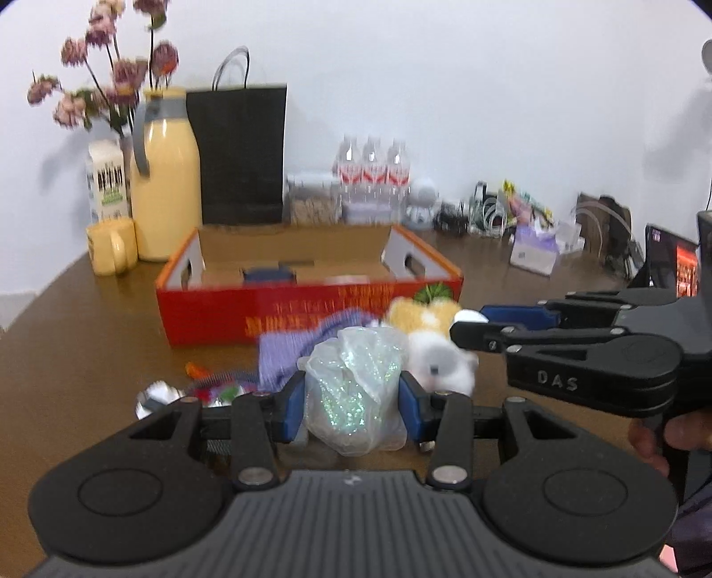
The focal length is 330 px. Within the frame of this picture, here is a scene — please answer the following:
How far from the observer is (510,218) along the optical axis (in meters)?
0.871

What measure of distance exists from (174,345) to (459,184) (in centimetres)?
85.2

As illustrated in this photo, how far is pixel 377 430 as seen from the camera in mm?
123

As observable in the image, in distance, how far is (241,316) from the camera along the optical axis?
1.023ft

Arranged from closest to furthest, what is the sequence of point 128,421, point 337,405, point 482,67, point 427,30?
point 337,405
point 128,421
point 427,30
point 482,67

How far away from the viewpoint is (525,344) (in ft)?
0.503

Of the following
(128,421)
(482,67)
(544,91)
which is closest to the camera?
(128,421)

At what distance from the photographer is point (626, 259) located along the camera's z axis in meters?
0.665

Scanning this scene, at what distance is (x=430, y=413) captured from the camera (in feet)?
0.335

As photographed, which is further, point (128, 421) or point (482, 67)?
point (482, 67)

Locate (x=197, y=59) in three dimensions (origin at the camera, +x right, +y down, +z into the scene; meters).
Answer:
(-0.370, -0.564, 0.572)

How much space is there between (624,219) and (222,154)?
1.516m

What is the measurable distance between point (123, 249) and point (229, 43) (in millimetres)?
550

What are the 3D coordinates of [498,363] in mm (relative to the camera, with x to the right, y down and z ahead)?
(158, 73, 337)

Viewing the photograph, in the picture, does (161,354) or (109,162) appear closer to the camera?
(161,354)

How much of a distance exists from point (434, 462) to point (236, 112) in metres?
0.711

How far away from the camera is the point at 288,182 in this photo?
0.654m

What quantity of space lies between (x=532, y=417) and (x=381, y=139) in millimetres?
828

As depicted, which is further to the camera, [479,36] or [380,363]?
[479,36]

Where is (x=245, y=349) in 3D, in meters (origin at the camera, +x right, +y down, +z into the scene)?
(-0.111, 0.054, 0.326)

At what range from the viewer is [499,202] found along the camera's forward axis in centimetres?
91.1

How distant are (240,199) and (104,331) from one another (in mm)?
424

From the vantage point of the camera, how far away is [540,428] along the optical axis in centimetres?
8.0
